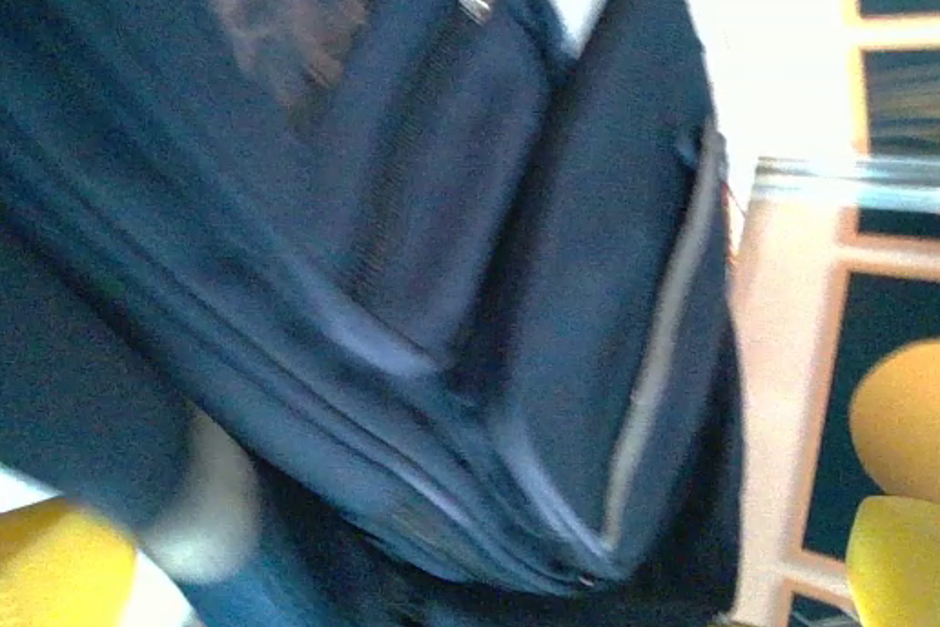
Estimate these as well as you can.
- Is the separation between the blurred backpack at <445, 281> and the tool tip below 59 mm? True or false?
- false
